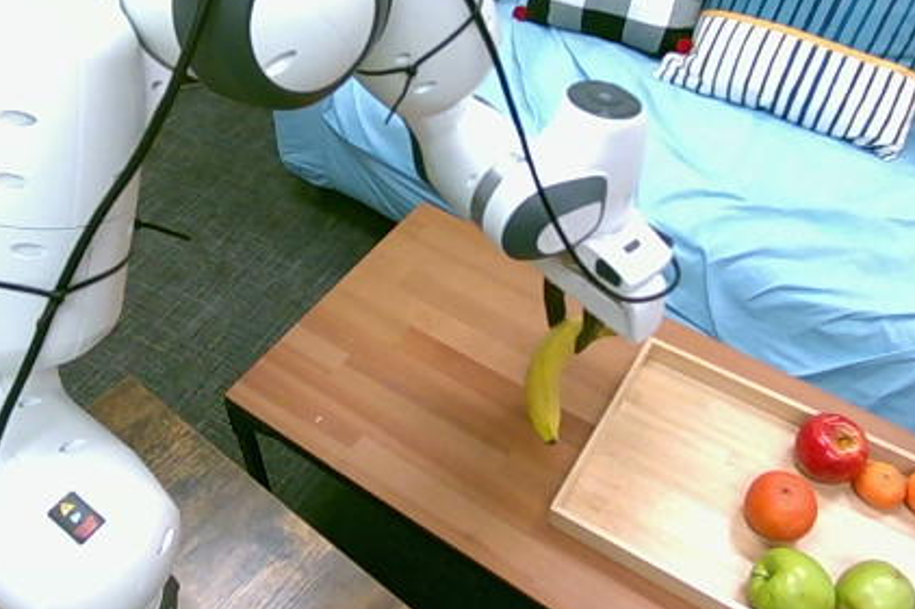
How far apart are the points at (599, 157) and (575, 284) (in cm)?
20.6
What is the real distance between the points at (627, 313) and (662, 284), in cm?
4.4
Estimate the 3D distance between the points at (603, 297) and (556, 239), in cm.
16.7
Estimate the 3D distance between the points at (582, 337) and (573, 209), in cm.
27.9
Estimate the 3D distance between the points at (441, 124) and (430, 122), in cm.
0.8
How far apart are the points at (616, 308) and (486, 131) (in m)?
0.239
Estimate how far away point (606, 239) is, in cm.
85.1
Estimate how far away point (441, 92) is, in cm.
56.6
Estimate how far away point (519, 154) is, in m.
0.776
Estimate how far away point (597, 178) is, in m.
0.769
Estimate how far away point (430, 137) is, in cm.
77.8
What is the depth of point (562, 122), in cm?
76.8
